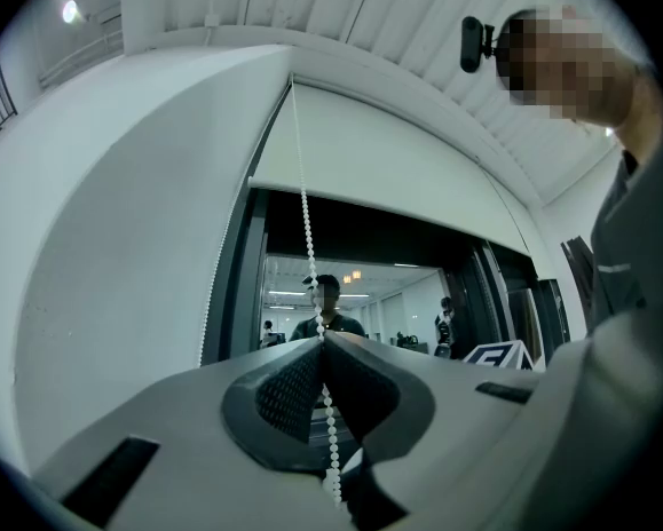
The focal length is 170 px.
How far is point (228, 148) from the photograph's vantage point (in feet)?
0.683

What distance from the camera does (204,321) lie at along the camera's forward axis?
0.671 ft

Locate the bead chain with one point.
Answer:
(306,227)

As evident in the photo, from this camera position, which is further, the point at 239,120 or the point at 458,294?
the point at 458,294

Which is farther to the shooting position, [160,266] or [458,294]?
[458,294]

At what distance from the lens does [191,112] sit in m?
0.092

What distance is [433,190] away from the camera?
1.791 ft

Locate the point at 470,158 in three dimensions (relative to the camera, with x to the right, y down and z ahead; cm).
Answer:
(129.5, -95.5, 118.2)

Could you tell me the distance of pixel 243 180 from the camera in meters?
0.329

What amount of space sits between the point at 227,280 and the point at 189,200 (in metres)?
0.155

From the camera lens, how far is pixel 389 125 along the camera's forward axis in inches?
29.45

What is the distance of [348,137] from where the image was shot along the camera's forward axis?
1.692 feet

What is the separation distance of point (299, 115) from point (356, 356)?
0.746 meters

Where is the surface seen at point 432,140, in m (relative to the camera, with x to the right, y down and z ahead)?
(0.706, -0.844, 0.922)

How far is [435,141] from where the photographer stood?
0.949 m

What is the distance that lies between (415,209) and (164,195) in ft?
1.696

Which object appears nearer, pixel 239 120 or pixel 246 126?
pixel 239 120

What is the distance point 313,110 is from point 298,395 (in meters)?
0.856
